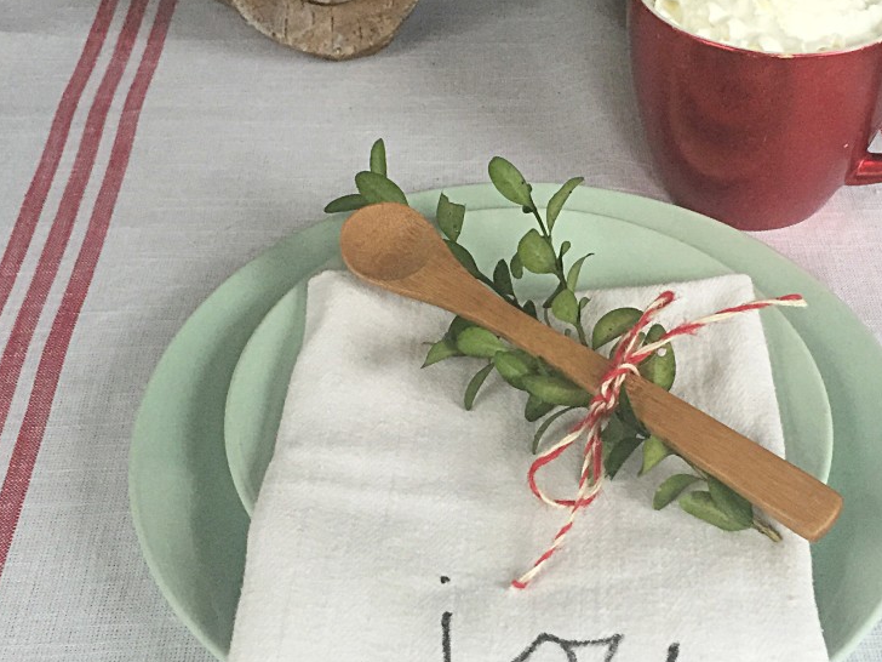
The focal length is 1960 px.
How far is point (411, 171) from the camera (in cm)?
80.9
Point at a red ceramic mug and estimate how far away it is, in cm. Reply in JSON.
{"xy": [785, 102], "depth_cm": 71.4}
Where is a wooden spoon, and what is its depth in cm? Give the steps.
Location: (665, 415)
Edges: (348, 221), (832, 523)
Span in pixels = √((832 - 348)² + (523 - 221)²) = 570 px
Real span ≈ 18.4 cm
Distance = focal length · real span / span in pixels = 1960 · 18.4 / 570 = 63.3 cm
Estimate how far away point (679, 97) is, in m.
0.735
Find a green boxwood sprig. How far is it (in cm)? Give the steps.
Location: (559, 317)
Edges: (377, 142), (772, 536)
Span in pixels = √((772 - 377)² + (536 - 142)²) = 558 px
Real span ≈ 17.9 cm
Distance = focal length · real span / span in pixels = 1960 · 17.9 / 558 = 62.9 cm
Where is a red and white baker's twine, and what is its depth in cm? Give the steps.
Location: (603, 410)
Edges: (510, 583), (790, 294)
Span in pixels = √((790 - 510)² + (583 - 294)²) = 402 px
Real span ≈ 12.4 cm
Distance = focal length · real span / span in pixels = 1960 · 12.4 / 402 = 60.5 cm
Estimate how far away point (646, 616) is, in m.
0.552
